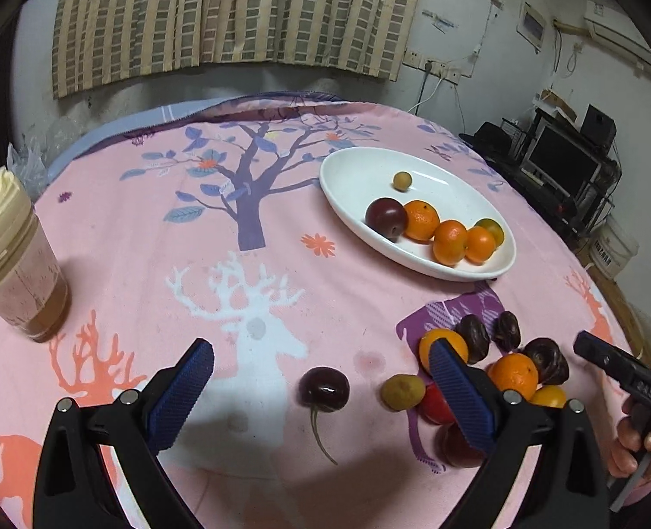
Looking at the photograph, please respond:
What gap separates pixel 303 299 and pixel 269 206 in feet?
0.39

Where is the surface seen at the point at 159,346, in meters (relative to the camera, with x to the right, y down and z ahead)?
(-0.112, 0.055, 0.148)

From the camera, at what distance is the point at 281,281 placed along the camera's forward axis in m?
0.21

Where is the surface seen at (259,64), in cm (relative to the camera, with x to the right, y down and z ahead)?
(-25.2, -77.5, 79.4)

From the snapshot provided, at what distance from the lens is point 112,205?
0.748 feet

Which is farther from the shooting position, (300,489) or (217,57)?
(217,57)

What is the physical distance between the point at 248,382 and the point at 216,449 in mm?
49

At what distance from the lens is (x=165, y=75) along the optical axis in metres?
0.69

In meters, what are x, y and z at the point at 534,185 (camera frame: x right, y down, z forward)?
(0.966, -0.369, 0.907)

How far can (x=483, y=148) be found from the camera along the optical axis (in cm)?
102.9

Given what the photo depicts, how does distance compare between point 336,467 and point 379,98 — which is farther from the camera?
point 379,98

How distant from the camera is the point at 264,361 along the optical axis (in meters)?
0.16

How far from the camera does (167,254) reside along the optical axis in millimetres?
202

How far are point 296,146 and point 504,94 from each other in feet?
4.76

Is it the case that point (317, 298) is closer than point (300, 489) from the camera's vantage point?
No

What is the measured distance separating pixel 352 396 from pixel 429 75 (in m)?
1.35

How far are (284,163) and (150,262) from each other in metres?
0.23

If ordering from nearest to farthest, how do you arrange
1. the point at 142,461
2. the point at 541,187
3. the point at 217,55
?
1. the point at 142,461
2. the point at 217,55
3. the point at 541,187

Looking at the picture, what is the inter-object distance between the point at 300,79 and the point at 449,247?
100.6 centimetres

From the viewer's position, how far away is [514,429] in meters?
0.05

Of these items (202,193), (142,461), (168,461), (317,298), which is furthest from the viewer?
(202,193)

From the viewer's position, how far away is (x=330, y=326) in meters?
0.19

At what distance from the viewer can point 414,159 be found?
0.38 m
